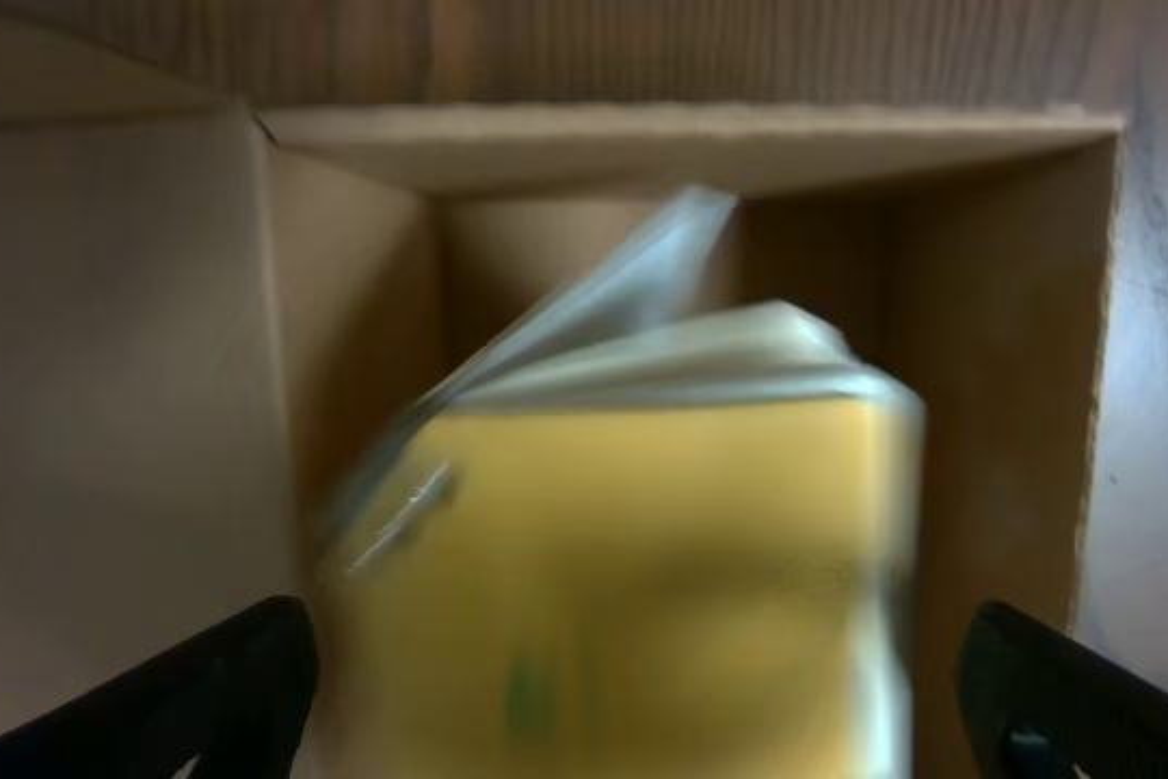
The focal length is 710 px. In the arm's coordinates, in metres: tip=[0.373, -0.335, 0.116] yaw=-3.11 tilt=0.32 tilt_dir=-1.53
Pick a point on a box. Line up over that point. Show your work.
Box: at (223, 271)
Spot straight below the gripper: (628, 444)
Gap right in the picture: about -0.063 m
Gap up in the picture: about 0.049 m
Picture right, in the arm's axes = (cos(yaw), sin(yaw)) = (cos(-3.11), sin(-3.11)) = (-1.000, -0.032)
Picture up, in the arm's axes = (-sin(yaw), cos(yaw)) = (0.032, -1.000)
Move = gap right * picture right + gap up * picture up = -0.063 * (-1.000, -0.032) + 0.049 * (0.032, -1.000) = (0.065, -0.047) m
New position = tip + move = (0.373, -0.335) + (0.065, -0.047) = (0.438, -0.382) m
Length of the move = sqrt(0.065^2 + (-0.047)^2) = 0.080 m
Lined up before the move (within 0.02 m)? 0.080 >= 0.02, so no
